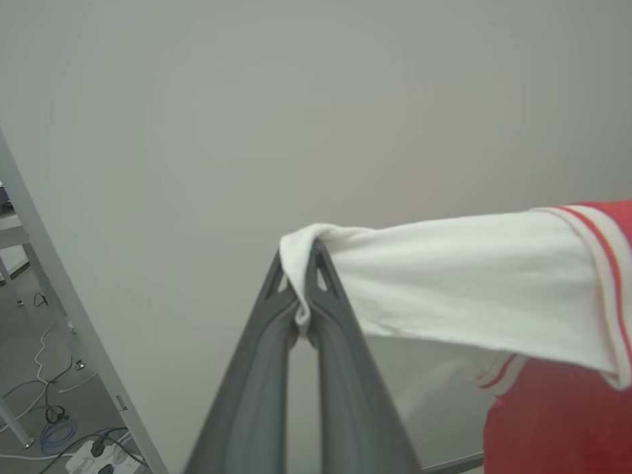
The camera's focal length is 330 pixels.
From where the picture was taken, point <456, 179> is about 45.1 cm away.
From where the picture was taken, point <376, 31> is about 35.9 cm away.
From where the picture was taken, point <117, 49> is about 31.9 cm away.
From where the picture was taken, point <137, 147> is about 36.0 cm away.
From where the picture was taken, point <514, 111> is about 43.2 cm away.
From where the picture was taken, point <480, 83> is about 40.8 cm away.
